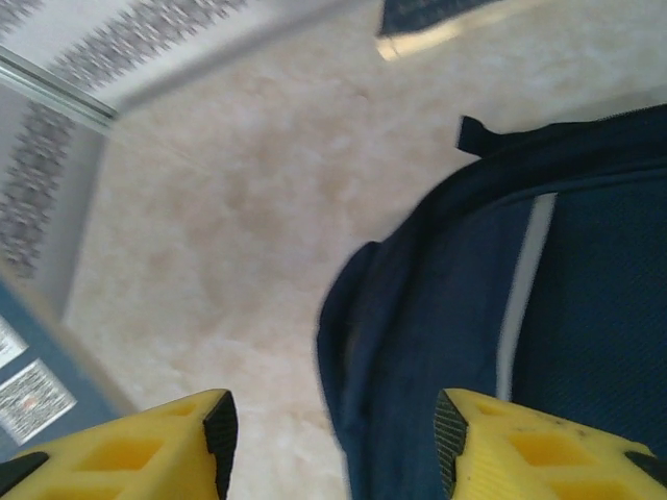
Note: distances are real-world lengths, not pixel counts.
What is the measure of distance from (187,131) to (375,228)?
355mm

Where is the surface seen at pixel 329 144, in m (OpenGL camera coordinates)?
(-0.004, 0.113, -0.420)

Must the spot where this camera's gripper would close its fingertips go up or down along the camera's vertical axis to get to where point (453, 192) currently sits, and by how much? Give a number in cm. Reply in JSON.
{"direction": "up", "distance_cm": 7.6}

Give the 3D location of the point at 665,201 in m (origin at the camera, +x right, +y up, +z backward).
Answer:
(0.150, 0.024, -0.184)

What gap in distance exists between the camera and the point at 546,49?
1.050 feet

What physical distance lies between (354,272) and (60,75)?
0.674m

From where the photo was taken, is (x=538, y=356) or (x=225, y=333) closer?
(x=538, y=356)

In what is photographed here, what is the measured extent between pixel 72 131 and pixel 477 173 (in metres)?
0.744

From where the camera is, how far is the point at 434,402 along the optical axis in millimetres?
207

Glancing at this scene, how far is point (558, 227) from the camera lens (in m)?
0.207

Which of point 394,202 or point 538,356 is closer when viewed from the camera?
point 538,356

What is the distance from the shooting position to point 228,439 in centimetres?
8.9

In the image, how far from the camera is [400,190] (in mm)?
360

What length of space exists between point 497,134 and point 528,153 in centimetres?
7.4

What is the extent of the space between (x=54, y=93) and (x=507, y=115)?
0.726 metres

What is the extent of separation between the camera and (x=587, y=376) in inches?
6.82

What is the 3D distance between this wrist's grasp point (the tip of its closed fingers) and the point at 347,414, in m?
0.172

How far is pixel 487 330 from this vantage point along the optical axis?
206 mm

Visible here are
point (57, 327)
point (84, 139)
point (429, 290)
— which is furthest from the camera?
point (84, 139)

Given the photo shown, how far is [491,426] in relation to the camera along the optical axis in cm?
7.1

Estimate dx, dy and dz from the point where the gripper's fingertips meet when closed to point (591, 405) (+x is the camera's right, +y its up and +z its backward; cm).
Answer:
(10.7, -2.8, -7.5)

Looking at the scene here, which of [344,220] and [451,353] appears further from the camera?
[344,220]

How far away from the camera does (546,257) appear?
20.5cm

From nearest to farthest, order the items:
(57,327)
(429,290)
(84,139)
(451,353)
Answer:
(57,327) < (451,353) < (429,290) < (84,139)

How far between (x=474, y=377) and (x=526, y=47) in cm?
27.6

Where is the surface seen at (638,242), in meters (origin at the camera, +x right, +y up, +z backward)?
(0.137, 0.006, -0.183)

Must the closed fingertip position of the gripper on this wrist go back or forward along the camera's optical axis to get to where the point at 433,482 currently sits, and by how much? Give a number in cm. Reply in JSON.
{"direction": "forward", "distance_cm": 10.3}
